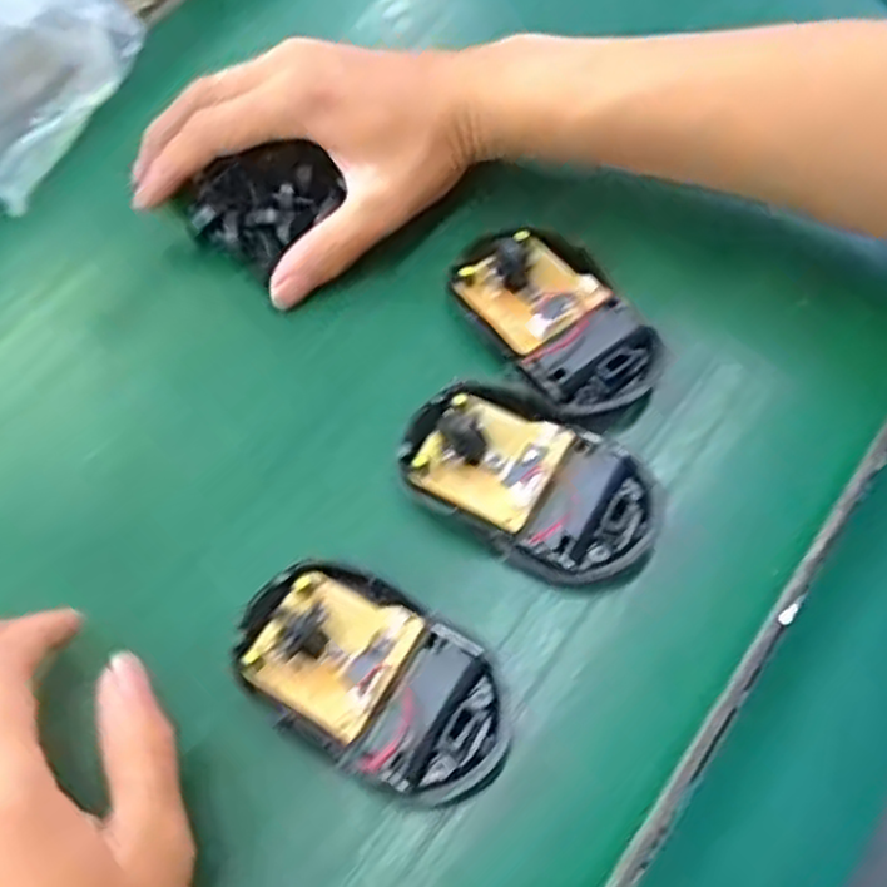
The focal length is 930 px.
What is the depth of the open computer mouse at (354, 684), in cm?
31.5
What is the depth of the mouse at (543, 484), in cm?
34.3
